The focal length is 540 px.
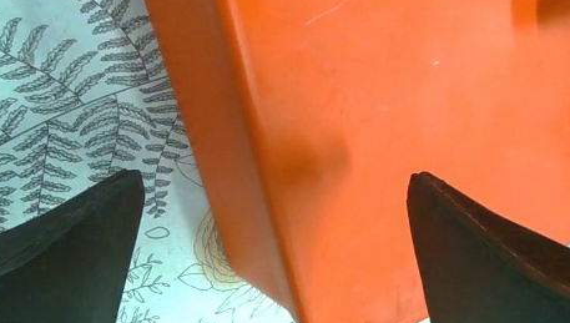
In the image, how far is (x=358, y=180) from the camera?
163 millimetres

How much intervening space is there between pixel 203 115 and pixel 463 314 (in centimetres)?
10.2

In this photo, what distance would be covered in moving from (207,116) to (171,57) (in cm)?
2.8

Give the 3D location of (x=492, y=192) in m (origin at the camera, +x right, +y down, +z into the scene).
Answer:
(0.072, 0.011, 0.188)

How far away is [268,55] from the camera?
0.457 feet

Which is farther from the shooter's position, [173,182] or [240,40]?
[173,182]

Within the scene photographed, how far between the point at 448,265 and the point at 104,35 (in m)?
0.132

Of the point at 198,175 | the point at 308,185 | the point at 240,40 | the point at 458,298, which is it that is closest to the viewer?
the point at 458,298

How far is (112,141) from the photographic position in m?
0.188

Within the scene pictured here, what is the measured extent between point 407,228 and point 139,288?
0.101 m

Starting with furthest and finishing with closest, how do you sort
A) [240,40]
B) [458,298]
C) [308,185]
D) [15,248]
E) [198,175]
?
[198,175] > [308,185] > [240,40] > [458,298] > [15,248]

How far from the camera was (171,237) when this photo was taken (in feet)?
0.678

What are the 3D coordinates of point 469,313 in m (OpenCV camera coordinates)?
(0.035, 0.029, 0.105)

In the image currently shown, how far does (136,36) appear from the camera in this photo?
185mm

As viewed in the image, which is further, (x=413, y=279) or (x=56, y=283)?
(x=413, y=279)

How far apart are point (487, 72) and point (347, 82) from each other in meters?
0.053

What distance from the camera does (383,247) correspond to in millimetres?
175

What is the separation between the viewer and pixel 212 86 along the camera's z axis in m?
0.156

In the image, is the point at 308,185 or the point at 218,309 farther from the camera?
the point at 218,309

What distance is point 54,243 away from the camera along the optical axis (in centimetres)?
9.3

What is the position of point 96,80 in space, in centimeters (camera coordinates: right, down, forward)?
(-6.4, -2.8, 18.0)

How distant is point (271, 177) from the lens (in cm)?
15.1

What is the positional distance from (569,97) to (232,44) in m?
0.130
